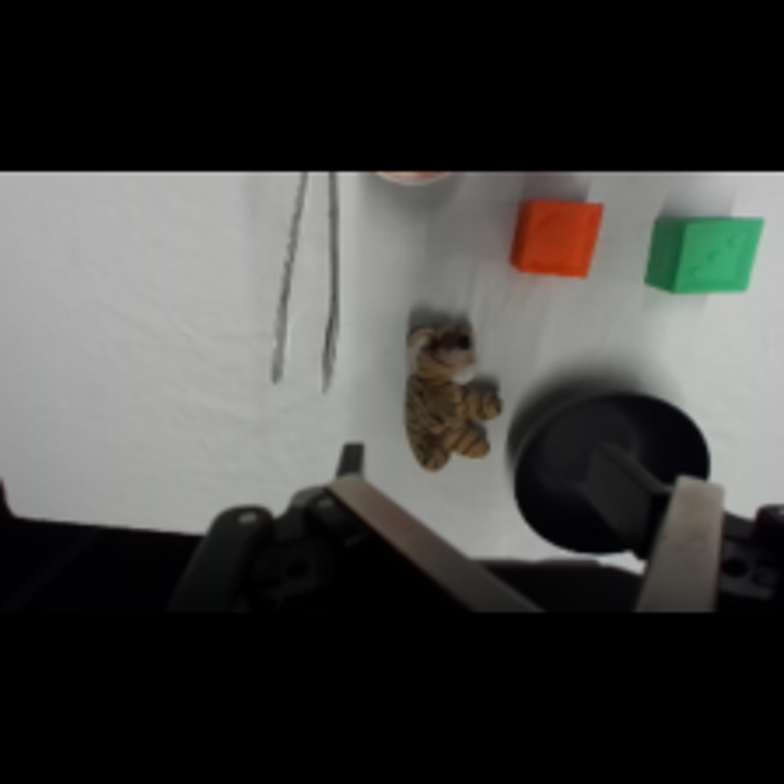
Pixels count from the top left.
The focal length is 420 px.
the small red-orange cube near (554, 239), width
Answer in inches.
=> It measures about 2.3in.
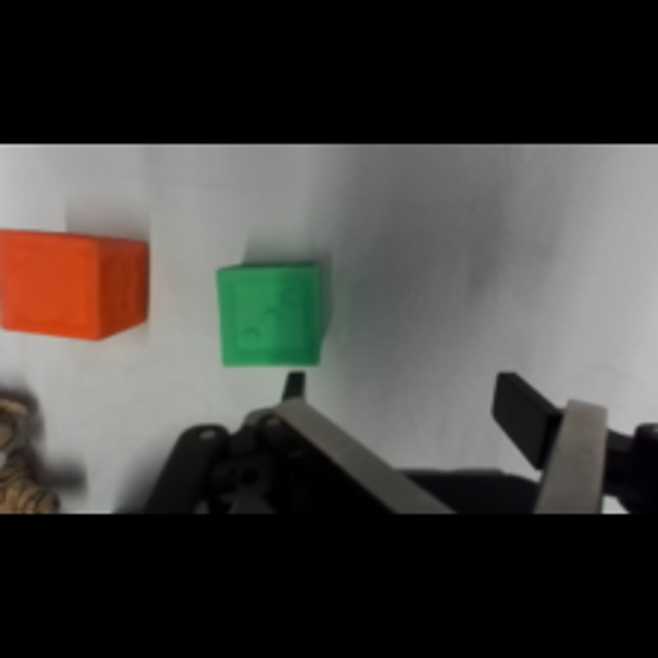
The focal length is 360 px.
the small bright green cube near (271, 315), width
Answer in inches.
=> It measures about 2.0in.
